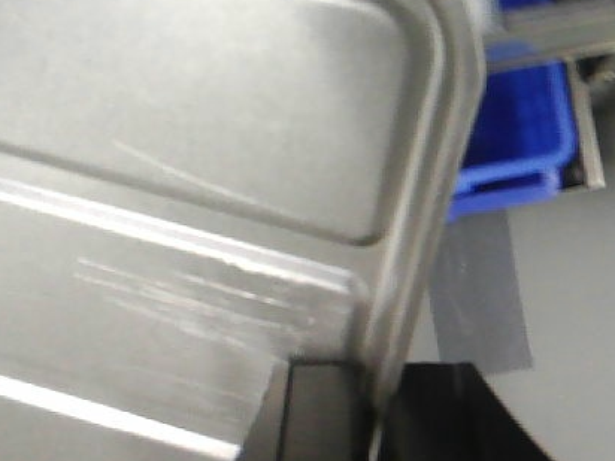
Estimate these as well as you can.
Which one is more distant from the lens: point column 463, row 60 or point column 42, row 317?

Point column 42, row 317.

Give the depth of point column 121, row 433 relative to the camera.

Roughly 14.2 centimetres.

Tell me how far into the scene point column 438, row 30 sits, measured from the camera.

Roughly 11.4 centimetres.

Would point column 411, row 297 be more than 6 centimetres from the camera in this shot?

Yes.

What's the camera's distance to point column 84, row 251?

Roughly 13.4 centimetres.

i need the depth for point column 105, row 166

Roughly 12.6 centimetres.

